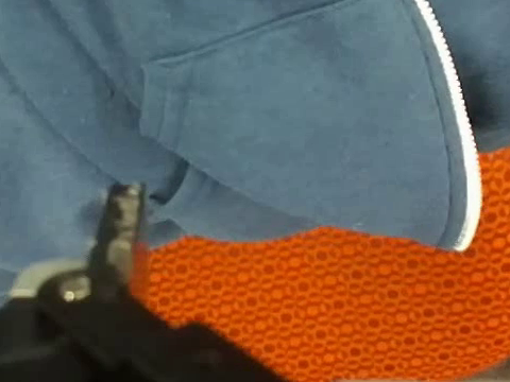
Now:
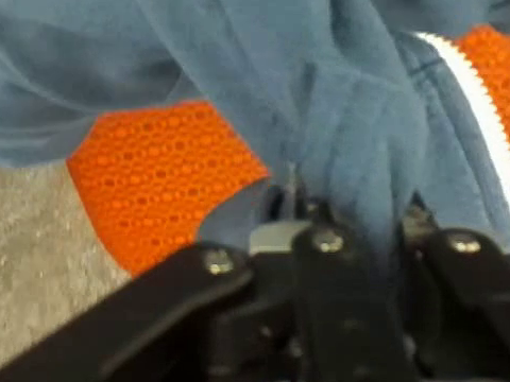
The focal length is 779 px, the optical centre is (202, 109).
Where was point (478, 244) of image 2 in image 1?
on the gripper
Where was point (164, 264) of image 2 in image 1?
on the gripper
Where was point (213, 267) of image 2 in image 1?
on the gripper
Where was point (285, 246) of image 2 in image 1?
on the gripper
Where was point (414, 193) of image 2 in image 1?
moved
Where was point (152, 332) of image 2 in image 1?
on the gripper
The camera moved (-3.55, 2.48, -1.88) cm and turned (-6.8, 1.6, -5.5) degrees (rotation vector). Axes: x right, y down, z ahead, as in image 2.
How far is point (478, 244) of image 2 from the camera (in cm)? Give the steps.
Same point in image 1: it moves with the camera, so can't triangulate
Depth by eye ≈ 12.7 cm
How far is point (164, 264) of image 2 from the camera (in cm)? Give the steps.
Same point in image 1: it moves with the camera, so can't triangulate
Depth by eye ≈ 12.0 cm
